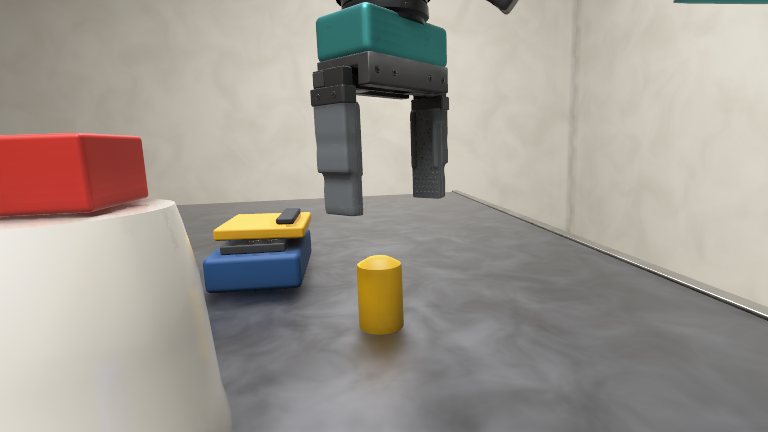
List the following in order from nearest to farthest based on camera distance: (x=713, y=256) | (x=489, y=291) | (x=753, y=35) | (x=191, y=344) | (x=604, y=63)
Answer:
(x=191, y=344), (x=489, y=291), (x=753, y=35), (x=713, y=256), (x=604, y=63)

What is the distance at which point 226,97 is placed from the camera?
12.910 feet

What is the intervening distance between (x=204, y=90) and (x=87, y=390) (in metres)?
4.232

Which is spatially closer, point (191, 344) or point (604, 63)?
point (191, 344)

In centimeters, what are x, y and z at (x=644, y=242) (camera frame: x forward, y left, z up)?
(333.8, -203.2, -20.7)

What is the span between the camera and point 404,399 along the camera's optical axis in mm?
257

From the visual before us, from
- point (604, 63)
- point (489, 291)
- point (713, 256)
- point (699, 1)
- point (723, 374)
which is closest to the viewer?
point (699, 1)

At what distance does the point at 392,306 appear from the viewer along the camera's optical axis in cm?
34.6

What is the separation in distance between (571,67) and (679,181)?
1.742 metres

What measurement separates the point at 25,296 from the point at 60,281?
0.41 inches

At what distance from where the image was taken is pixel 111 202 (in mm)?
176

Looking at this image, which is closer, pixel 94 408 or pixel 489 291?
pixel 94 408

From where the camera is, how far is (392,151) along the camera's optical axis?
415.5cm

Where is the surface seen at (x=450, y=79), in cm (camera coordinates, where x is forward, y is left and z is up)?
(409.8, -63.7, 130.7)

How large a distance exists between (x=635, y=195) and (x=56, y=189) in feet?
12.768

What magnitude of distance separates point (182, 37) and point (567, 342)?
4.341m

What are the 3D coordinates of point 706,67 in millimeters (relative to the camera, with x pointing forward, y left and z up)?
(2692, -2029, 934)

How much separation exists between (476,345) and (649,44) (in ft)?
12.108

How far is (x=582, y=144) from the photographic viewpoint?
13.558 feet

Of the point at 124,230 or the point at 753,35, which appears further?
the point at 753,35

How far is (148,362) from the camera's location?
167 mm

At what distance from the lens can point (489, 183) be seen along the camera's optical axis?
169.11 inches

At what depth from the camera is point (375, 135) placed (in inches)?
162.02
